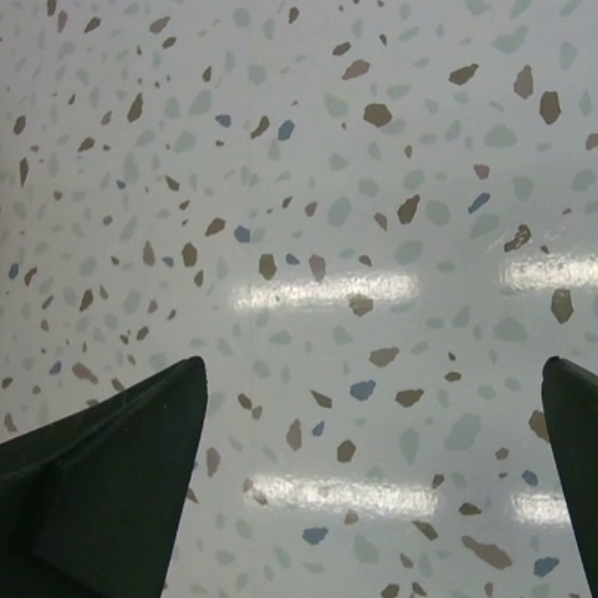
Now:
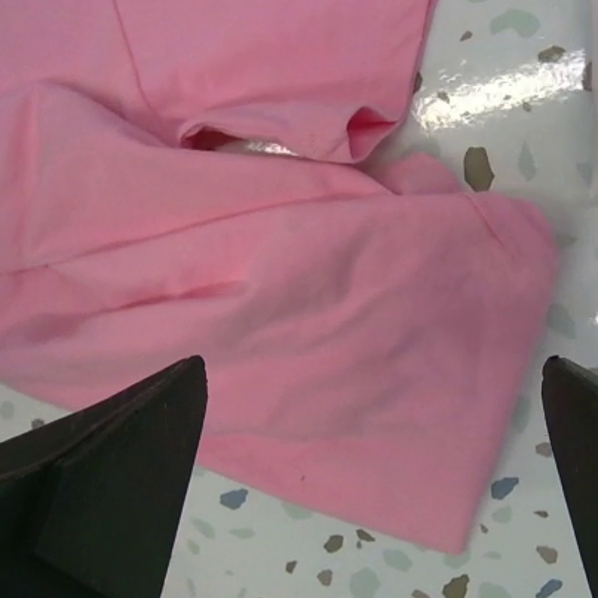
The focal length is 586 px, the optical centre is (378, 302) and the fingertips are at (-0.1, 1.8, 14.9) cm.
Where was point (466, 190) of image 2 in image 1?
[551, 317]
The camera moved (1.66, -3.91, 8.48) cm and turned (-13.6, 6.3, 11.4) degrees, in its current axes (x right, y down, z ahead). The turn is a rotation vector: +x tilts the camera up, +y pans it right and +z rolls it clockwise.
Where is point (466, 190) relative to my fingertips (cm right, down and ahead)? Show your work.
Same point in image 1: (551, 317)
Lens distortion: small
With the camera's turn undone = (551, 317) rotated by (13.6, -6.3, -11.4) degrees = (473, 150)
Parallax in y = 150 - 190 = -40 px
Pixels from centre = 150 - 302 = -152 px
Depth = (focal length * move down - pixels from centre * move ahead) / parallax = (586 * (-3.91) - (-152) * 8.48) / (-40) = (-2291.26 - (-1288.96)) / (-40) = -1002.3 / (-40) = 25.1 cm
Right of the camera = (x - centre x) * depth / focal length = (466 - 378) * 25.1 / 586 = 3.8 cm
Down from the camera = (y - centre y) * depth / focal length = (190 - 302) * 25.1 / 586 = -4.8 cm
From the fingertips = (right, down, depth) - fingertips = (3.8, -4.8, 25.1) - (-0.1, 1.8, 14.9) = (3.9, -6.6, 10.2) cm
Would the fingertips close on that exact spot? no
